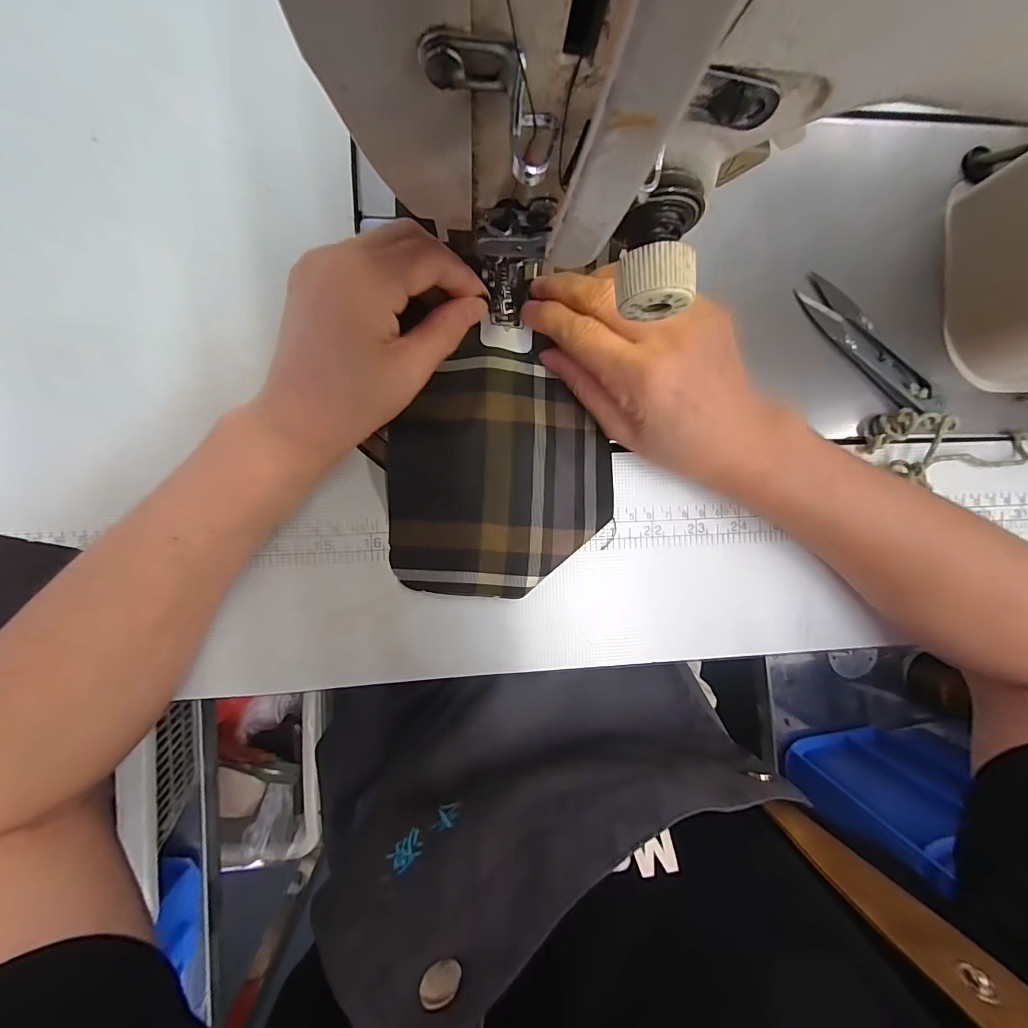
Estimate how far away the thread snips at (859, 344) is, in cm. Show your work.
Edges: (807, 274), (940, 413)
Actual size ≈ 10.7 cm
Apparent size = √((940 − 807)² + (413 − 274)²) = 192 px
Focal length ≈ 430 px
Depth = focal length × actual size ÷ apparent size = 430 × 10.7 ÷ 192 = 24.0 cm
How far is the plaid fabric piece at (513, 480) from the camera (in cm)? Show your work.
Edges: (472, 331), (472, 596)
Actual size ≈ 13.8 cm
Apparent size = 596 − 331 = 265 px
Depth = focal length × actual size ÷ apparent size = 430 × 13.8 ÷ 265 = 22.4 cm
